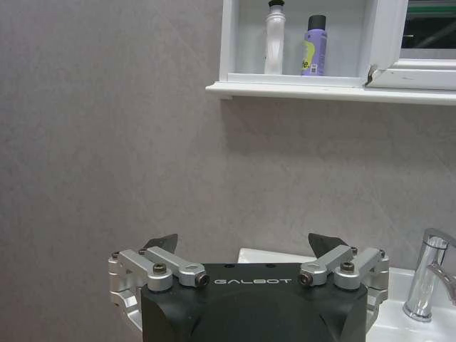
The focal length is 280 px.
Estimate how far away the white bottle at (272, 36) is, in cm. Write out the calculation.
Actual size ≈ 3.4 cm
Edges: (266, 36), (283, 37)
Size in the image = sqrt((283 - 266)^2 + (37 - 36)^2) = 17 px
Depth = focal length * actual size / size in the image = 280 * 3.4 / 17 = 56.0 cm
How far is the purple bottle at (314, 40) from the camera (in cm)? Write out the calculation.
Actual size ≈ 11.6 cm
Edges: (312, 75), (317, 14)
Size in the image = sqrt((317 - 312)^2 + (75 - 14)^2) = 61 px
Depth = focal length * actual size / size in the image = 280 * 11.6 / 61 = 53.2 cm
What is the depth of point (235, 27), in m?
0.582
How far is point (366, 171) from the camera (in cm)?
62.2
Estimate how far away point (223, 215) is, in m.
0.701
